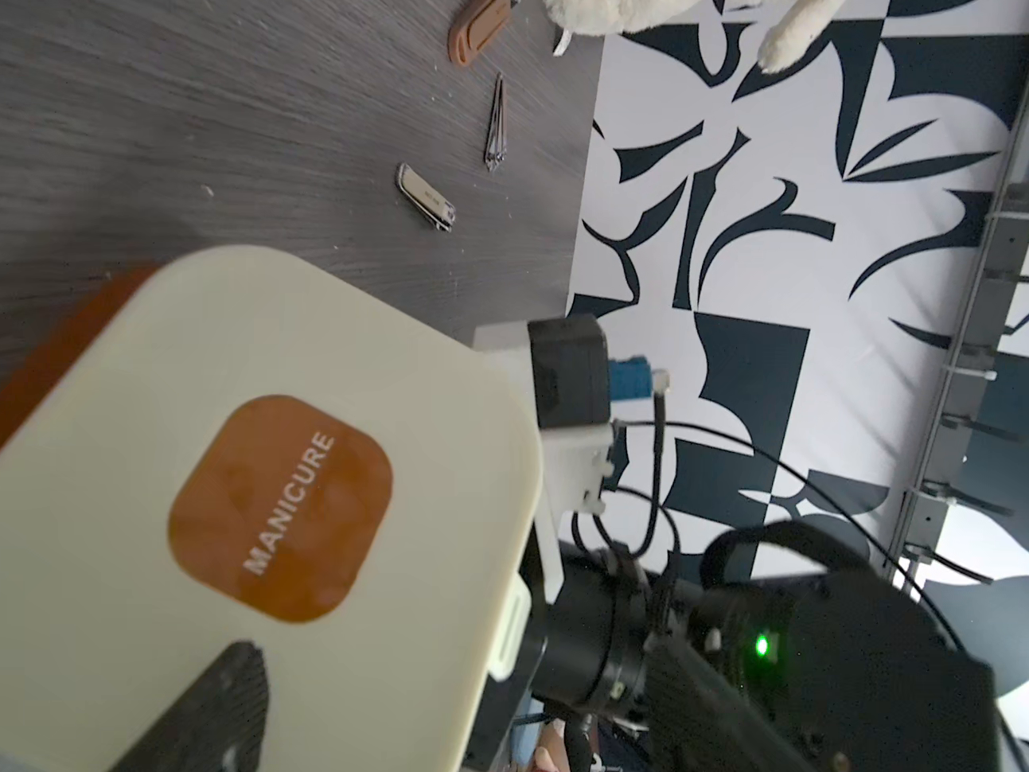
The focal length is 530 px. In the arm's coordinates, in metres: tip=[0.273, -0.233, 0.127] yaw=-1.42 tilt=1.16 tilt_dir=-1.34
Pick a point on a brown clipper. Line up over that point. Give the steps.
Brown clipper: at (481, 28)
Where the gripper would land: (44, 514)
Gap right in the picture ≈ 0.267 m
Gap up in the picture ≈ 0.137 m
Picture right, in the arm's axes = (cos(yaw), sin(yaw)) = (cos(-1.42), sin(-1.42)) = (0.150, -0.989)
Picture up, in the arm's axes = (-sin(yaw), cos(yaw)) = (0.989, 0.150)
Move = gap right × picture right + gap up × picture up = 0.267 × (0.150, -0.989) + 0.137 × (0.989, 0.150) = (0.176, -0.244) m
Target = tip + move = (0.273, -0.233) + (0.176, -0.244) = (0.449, -0.477) m
Length of the move = √(0.176² + (-0.244)²) = 0.301 m
Lined up to begin with (within 0.02 m)? 0.301 ≥ 0.02, so no
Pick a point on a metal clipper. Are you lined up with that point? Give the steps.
Metal clipper: at (426, 195)
Where the gripper would land: (44, 514)
Gap right in the picture ≈ 0.204 m
Gap up in the picture ≈ 0.056 m
Picture right, in the arm's axes = (cos(yaw), sin(yaw)) = (cos(-1.42), sin(-1.42)) = (0.150, -0.989)
Picture up, in the arm's axes = (-sin(yaw), cos(yaw)) = (0.989, 0.150)
Move = gap right × picture right + gap up × picture up = 0.204 × (0.150, -0.989) + 0.056 × (0.989, 0.150) = (0.086, -0.193) m
Target = tip + move = (0.273, -0.233) + (0.086, -0.193) = (0.359, -0.426) m
Length of the move = √(0.086² + (-0.193)²) = 0.211 m
Lined up (within 0.02 m)? 0.211 ≥ 0.02, so no
